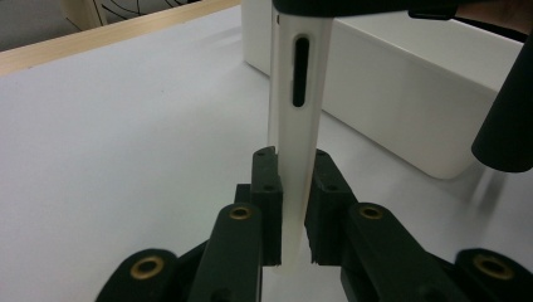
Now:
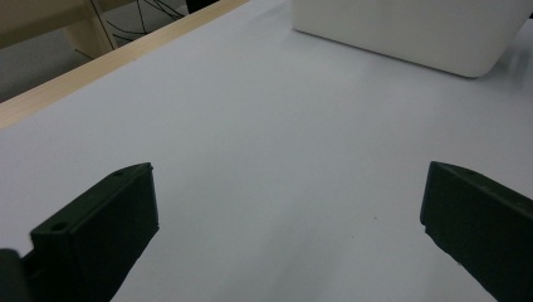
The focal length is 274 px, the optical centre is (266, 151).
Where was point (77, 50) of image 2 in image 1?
[67, 19]
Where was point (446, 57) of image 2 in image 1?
[408, 147]
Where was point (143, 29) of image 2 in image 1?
[138, 9]
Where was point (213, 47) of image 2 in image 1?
[137, 68]
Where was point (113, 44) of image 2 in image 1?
[102, 20]
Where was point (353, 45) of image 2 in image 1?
hidden
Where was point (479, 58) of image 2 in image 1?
[446, 161]
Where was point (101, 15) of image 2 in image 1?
out of view
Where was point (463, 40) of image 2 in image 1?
[429, 134]
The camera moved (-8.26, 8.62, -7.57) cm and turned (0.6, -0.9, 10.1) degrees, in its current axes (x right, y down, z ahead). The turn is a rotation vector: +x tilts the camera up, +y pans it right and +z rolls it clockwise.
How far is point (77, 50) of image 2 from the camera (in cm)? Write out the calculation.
Match in image 1: (67, 19)
Lens distortion: small
Corrected for the turn = (67, 19) rotated by (-0.6, 0.9, -10.1) degrees = (55, 60)
Disparity in x = 55 - 77 = -22 px
Pixels from centre = 55 - 266 = -211 px
Depth = (focal length * move right - pixels from centre * move ahead) / disparity = (274 * (-8.26) - (-211) * (-7.57)) / (-22) = (-2263.24 - 1597.27) / (-22) = -3860.51 / (-22) = 175.5 cm
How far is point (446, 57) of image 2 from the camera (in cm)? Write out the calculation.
Match in image 1: (408, 147)
Lens distortion: small
Corrected for the turn = (408, 147) rotated by (-0.6, 0.9, -10.1) degrees = (411, 124)
Disparity in y = 124 - 57 = 67 px
Pixels from centre = 124 - 151 = -27 px
Depth = (focal length * move down - pixels from centre * move ahead) / disparity = (274 * 8.62 - (-27) * (-7.57)) / 67 = (2361.88 - 204.39) / 67 = 2157.49 / 67 = 32.2 cm
